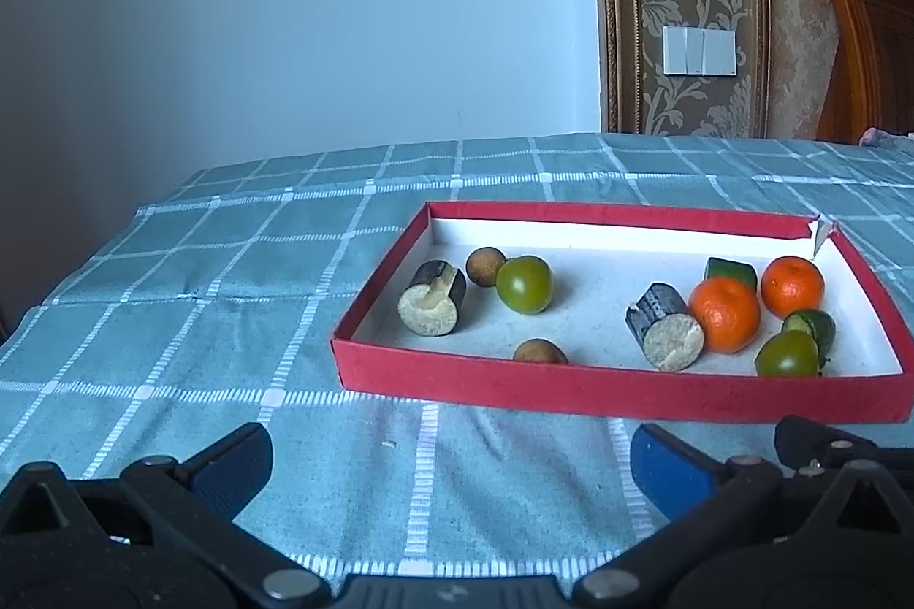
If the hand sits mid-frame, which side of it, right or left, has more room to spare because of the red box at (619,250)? left
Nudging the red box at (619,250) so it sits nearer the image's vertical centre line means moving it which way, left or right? left
